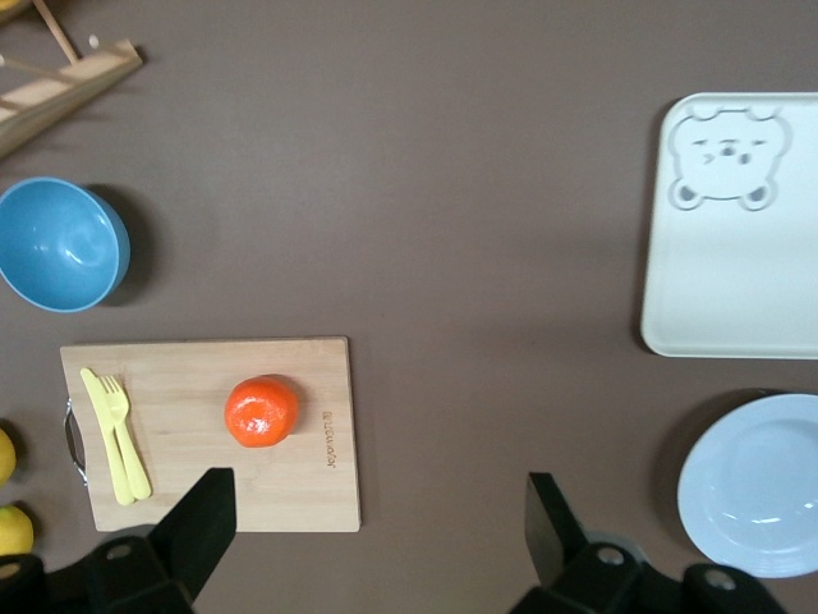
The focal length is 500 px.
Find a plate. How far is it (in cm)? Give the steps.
Pixel: (731, 288)
Edges: (729, 94), (729, 356)
Size in pixels = 356 - 94 = 262 px
Physical size: about 27.0 cm
Depth = focal length * physical size / size in pixels = 500 * 27.0 / 262 = 51.5 cm
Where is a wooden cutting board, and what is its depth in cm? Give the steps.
Pixel: (297, 485)
Edges: (83, 441), (353, 434)
Size in pixels = sqrt((353 - 83)^2 + (441 - 434)^2) = 270 px
Physical size: about 32.3 cm
Depth = focal length * physical size / size in pixels = 500 * 32.3 / 270 = 59.8 cm
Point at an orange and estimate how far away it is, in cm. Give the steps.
Pixel: (262, 406)
Edges: (234, 438), (286, 385)
Size in pixels = sqrt((286 - 234)^2 + (438 - 385)^2) = 74 px
Physical size: about 7.4 cm
Depth = focal length * physical size / size in pixels = 500 * 7.4 / 74 = 50.0 cm
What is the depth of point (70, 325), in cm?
56.6
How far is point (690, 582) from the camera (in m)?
0.10
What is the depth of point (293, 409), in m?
0.53
